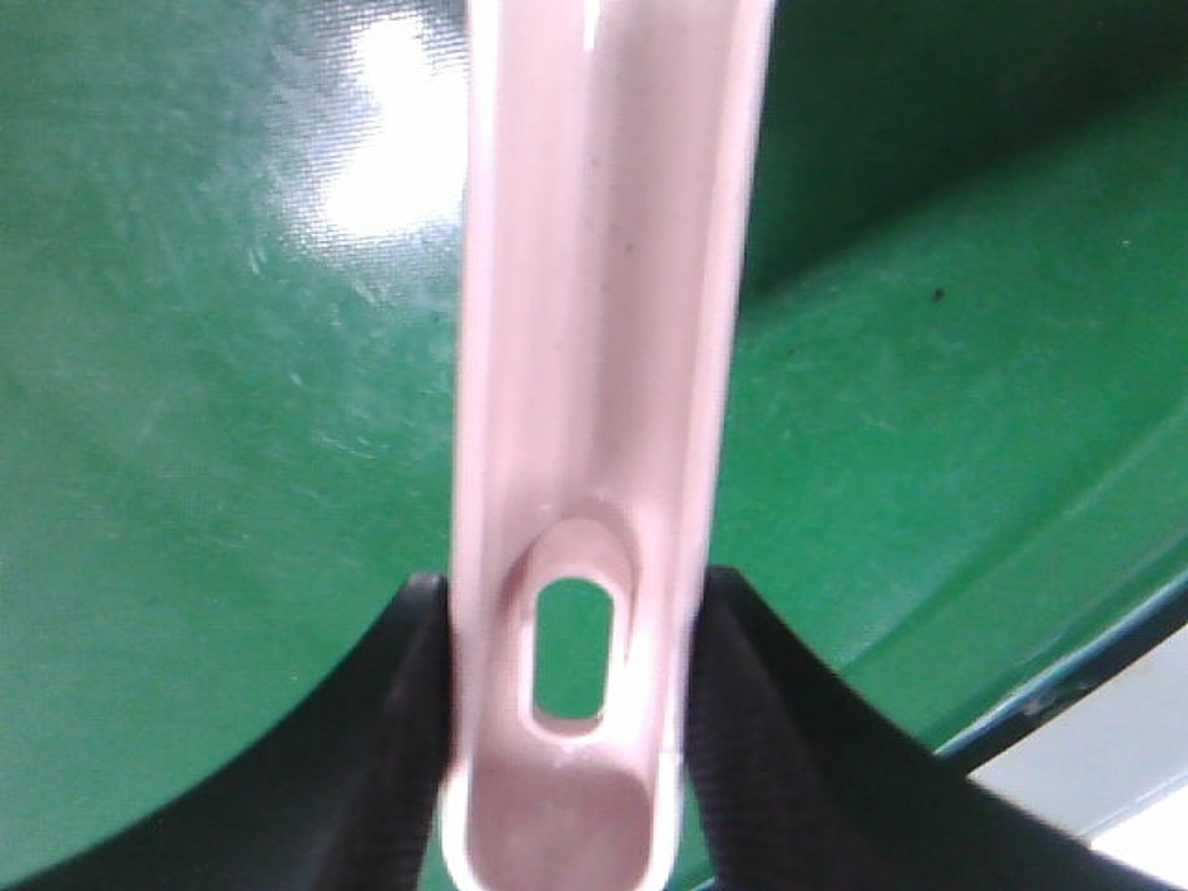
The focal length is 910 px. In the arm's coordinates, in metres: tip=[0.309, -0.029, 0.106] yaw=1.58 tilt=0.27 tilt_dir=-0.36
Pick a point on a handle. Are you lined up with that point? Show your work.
Handle: at (594, 370)
Going straight down, the gripper lands at: (575, 591)
Gap right in the picture: about 0.001 m
Gap up in the picture: about 0.029 m
Picture right, in the arm's axes = (cos(yaw), sin(yaw)) = (cos(1.58), sin(1.58)) = (-0.009, 1.000)
Picture up, in the arm's axes = (-sin(yaw), cos(yaw)) = (-1.000, -0.009)
Move = gap right * picture right + gap up * picture up = 0.001 * (-0.009, 1.000) + 0.029 * (-1.000, -0.009) = (-0.029, 0.001) m
Target = tip + move = (0.309, -0.029) + (-0.029, 0.001) = (0.280, -0.028) m
Length of the move = sqrt((-0.029)^2 + 0.001^2) = 0.029 m
Lined up (within 0.02 m)? 0.029 >= 0.02, so no
